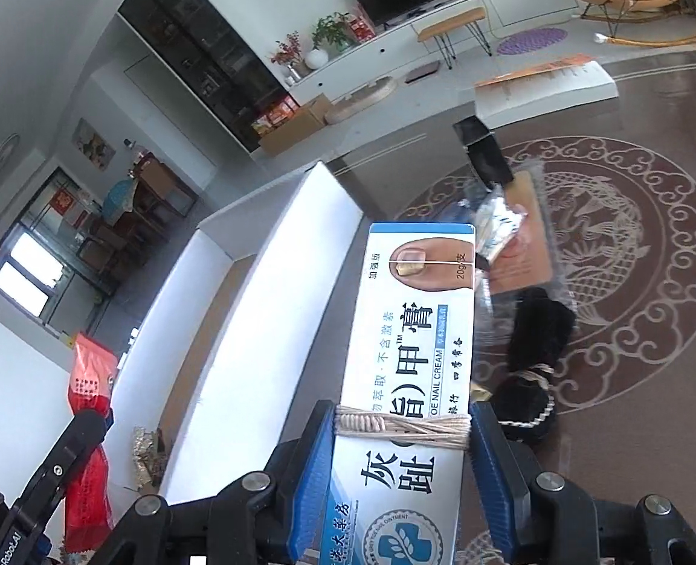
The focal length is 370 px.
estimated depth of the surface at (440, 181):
451 millimetres
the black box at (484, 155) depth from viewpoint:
332 millimetres
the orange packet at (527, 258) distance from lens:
284 millimetres
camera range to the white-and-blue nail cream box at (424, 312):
127 millimetres
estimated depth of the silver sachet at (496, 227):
288 millimetres
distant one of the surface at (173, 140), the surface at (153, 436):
the surface at (173, 140)
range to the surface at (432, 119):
586 millimetres
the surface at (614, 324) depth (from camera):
215 millimetres
